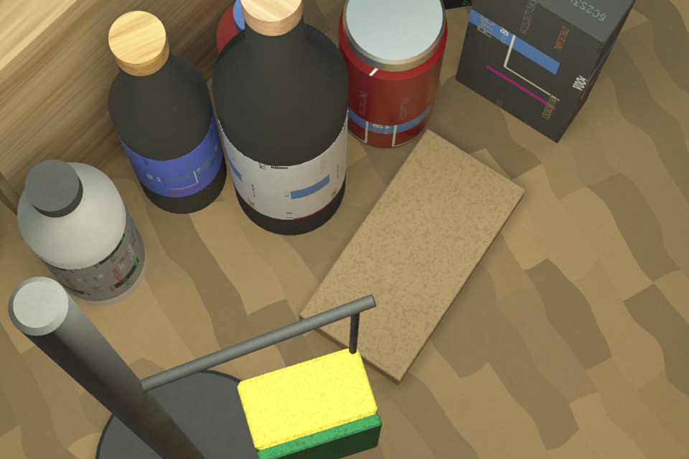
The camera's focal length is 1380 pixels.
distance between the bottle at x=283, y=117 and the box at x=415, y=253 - 21 cm
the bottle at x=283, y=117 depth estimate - 74 cm
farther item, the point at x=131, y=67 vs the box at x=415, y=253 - The box at x=415, y=253
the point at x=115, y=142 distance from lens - 91 cm
